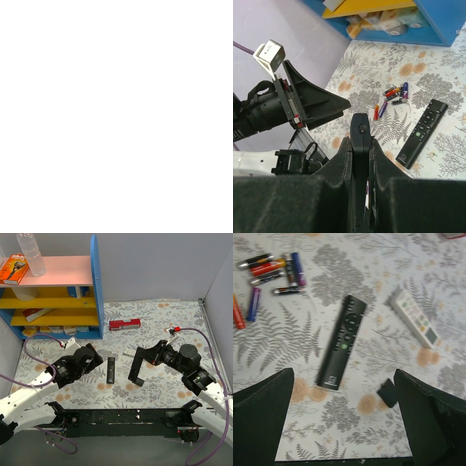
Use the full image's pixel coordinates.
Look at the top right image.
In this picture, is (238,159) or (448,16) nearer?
(448,16)

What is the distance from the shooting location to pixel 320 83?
2.734 ft

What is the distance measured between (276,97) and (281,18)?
1.653 feet

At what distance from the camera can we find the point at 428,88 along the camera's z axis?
41.6 cm

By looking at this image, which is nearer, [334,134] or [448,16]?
[448,16]

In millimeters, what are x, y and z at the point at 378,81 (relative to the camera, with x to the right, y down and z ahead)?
(87, -104, 561)

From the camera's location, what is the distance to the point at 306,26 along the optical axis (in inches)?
28.90

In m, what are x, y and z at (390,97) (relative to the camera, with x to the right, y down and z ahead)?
(0.106, -0.050, 0.490)

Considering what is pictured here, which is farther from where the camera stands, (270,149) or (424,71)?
(270,149)

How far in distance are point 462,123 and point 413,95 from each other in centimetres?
13.8

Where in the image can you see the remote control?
(360, 127)

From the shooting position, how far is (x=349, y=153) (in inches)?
4.39

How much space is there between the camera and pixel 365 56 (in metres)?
0.667

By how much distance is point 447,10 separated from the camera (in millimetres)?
371

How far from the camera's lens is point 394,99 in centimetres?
48.3

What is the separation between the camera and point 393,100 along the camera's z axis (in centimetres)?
48.7

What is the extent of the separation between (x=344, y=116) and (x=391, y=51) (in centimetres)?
25.0

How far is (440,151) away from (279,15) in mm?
678
